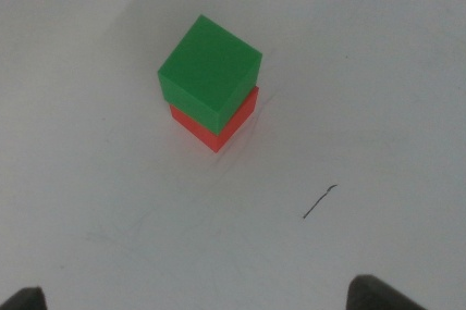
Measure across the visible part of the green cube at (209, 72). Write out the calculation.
Physical size ~ 6.4 cm
Edges: (184, 111), (234, 36)
Size in pixels = sqrt((234 - 184)**2 + (111 - 36)**2) = 90 px
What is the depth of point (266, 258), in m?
0.392
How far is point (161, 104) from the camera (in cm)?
42.5
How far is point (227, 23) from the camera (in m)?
0.434
